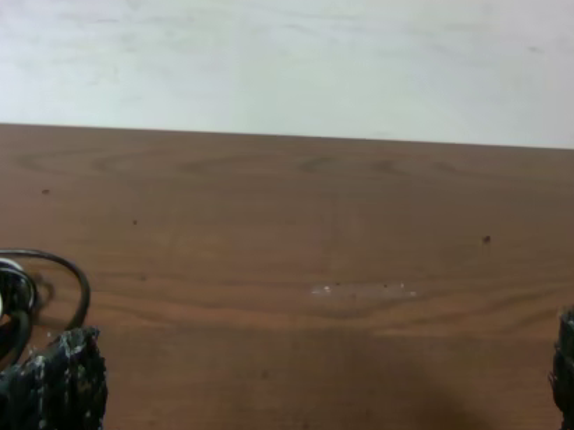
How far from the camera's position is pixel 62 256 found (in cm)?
38.9

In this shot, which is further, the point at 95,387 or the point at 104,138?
the point at 104,138

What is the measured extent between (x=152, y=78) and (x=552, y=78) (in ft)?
1.638

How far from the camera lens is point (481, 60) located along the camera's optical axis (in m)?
0.532

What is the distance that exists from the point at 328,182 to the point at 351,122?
0.128 meters

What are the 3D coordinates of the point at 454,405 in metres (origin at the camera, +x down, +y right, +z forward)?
(0.115, 0.102, 0.269)

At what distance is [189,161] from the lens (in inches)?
21.13

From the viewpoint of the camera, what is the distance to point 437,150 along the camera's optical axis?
57.2 centimetres

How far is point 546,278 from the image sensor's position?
0.364 meters

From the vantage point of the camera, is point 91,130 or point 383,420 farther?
point 91,130

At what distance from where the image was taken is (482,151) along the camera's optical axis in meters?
0.570

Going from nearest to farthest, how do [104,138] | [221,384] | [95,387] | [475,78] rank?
[95,387] → [221,384] → [475,78] → [104,138]

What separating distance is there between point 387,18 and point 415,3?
35mm

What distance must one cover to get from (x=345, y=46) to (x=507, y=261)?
31.3 cm

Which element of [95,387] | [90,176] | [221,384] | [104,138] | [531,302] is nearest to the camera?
[95,387]

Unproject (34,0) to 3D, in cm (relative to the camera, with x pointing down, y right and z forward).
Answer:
(-24.9, -29.2, 53.7)

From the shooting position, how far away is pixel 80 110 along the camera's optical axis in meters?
0.604

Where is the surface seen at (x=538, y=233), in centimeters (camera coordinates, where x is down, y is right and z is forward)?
(1.8, 24.0, 41.6)

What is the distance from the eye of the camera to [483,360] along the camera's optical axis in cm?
29.5

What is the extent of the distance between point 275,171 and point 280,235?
0.124 m

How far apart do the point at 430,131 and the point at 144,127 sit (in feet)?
1.242

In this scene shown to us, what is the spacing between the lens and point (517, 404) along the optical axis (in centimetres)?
26.8
